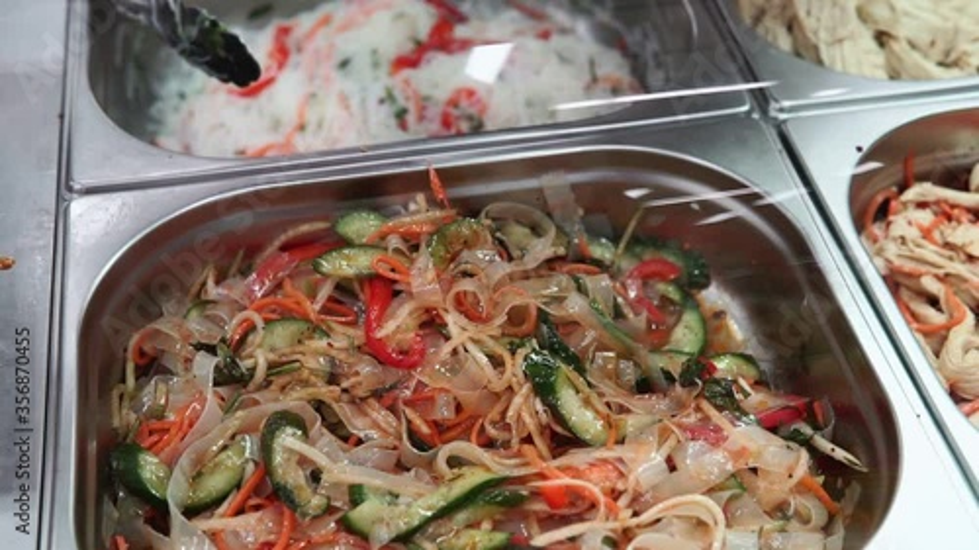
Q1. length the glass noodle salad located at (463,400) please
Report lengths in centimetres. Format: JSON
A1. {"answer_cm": 27.8}

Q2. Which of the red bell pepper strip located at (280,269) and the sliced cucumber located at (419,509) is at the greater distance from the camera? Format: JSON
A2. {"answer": "red bell pepper strip"}

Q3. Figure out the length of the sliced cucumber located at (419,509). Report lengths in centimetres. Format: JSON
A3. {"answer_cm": 5.9}

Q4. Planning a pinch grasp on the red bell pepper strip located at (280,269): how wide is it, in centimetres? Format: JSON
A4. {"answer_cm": 1.1}

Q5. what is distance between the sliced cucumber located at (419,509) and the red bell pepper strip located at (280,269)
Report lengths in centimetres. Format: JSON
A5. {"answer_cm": 14.5}

